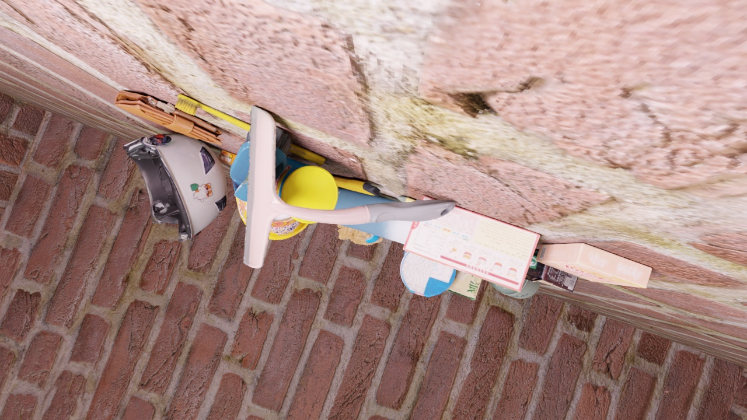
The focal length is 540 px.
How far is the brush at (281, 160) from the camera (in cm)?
63.4
